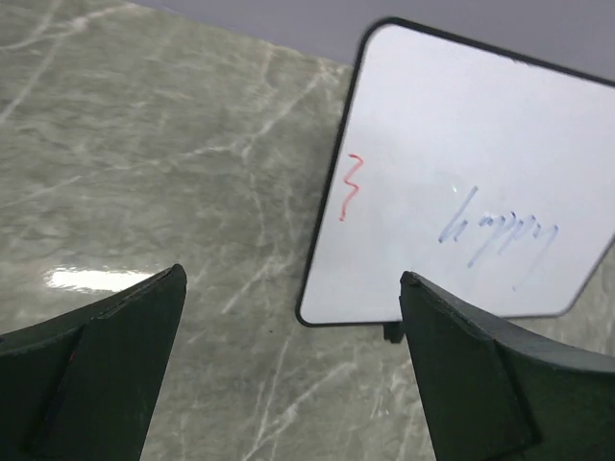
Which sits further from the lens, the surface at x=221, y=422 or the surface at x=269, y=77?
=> surface at x=269, y=77
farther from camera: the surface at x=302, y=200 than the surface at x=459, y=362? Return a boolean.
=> True
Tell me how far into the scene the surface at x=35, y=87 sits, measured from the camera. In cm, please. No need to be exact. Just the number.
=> 37
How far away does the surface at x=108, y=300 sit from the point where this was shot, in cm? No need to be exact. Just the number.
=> 11
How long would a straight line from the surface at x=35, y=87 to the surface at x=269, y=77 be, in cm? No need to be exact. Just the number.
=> 25
